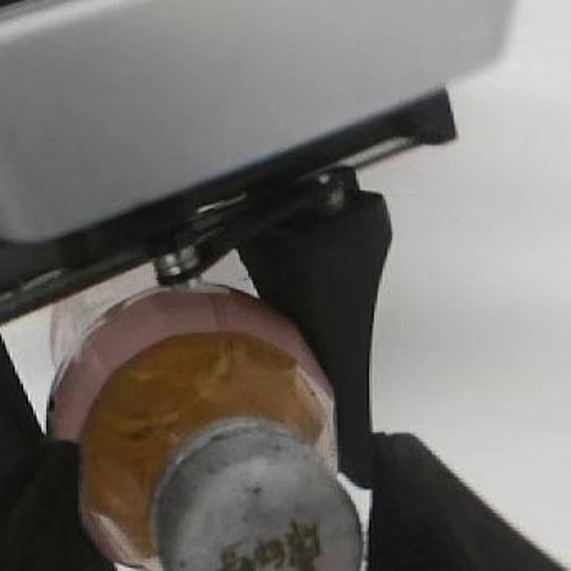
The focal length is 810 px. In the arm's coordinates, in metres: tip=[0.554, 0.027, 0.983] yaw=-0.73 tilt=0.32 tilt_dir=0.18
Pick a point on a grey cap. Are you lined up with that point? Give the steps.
Grey cap: pixel (259, 538)
Spot straight below the gripper: (231, 499)
Gap right in the image ~ 0.002 m
Gap up in the image ~ -0.002 m
Image right, in the arm's axes = (cos(yaw), sin(yaw)) = (cos(-0.73), sin(-0.73)) = (0.745, -0.667)
Image up, in the arm's axes = (-sin(yaw), cos(yaw)) = (0.667, 0.745)
Move = gap right * image right + gap up * image up = 0.002 * (0.745, -0.667) + (-0.002) * (0.667, 0.745) = (0.000, -0.003) m
Target = tip + move = (0.554, 0.027) + (0.000, -0.003) = (0.554, 0.024) m
Distance to move = sqrt(0.000**2 + (-0.003)**2) = 0.003 m
Lined up (within 0.02 m)? 0.003 < 0.02, so yes
